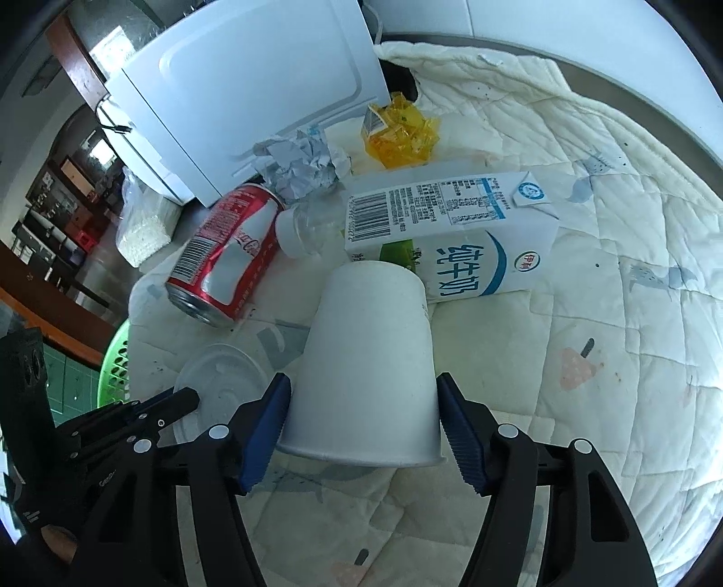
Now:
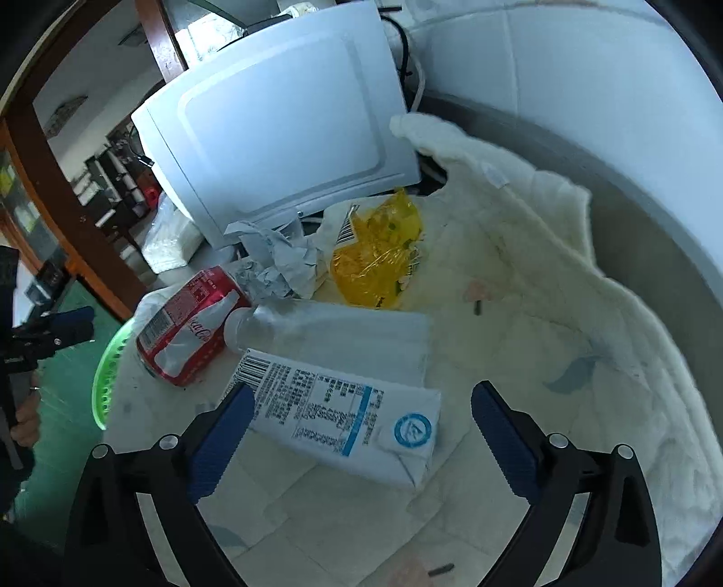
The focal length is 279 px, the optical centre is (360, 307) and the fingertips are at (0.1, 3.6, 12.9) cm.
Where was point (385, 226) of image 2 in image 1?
[400, 117]
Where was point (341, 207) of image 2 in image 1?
[336, 128]
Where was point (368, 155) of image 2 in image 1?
[346, 84]
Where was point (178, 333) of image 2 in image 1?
[224, 250]
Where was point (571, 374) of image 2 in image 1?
[579, 190]
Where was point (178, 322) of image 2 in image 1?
[221, 240]
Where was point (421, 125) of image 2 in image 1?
[405, 46]
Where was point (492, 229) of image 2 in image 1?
[478, 112]
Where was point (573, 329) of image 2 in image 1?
[566, 161]
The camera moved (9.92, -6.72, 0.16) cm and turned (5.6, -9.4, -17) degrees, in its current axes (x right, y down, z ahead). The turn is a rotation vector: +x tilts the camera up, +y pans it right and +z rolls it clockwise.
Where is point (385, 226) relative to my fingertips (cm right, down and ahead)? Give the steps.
Same point in image 1: (400, 117)
Lens distortion: too large to triangulate
Estimated depth ≈ 21.6 cm
Right of the camera = (x - centre x) * depth / focal length = (385 - 360) * 21.6 / 279 = 1.9 cm
Down from the camera = (y - centre y) * depth / focal length = (226 - 307) * 21.6 / 279 = -6.3 cm
From the fingertips = (right, down, depth) - fingertips = (1.9, -6.3, 21.6) - (0.1, 3.6, 12.9) = (1.8, -9.9, 8.7) cm
Would the fingertips close on that exact spot? no
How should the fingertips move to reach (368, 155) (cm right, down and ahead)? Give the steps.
Same point in image 1: (346, 84)
Lens distortion: too large to triangulate
Estimated depth ≈ 28.6 cm
Right of the camera ≈ 0.9 cm
Down from the camera ≈ -17.4 cm
From the fingertips = (right, down, depth) - fingertips = (0.9, -17.4, 28.6) - (0.1, 3.6, 12.9) = (0.8, -21.0, 15.7) cm
Would the fingertips close on that exact spot? no
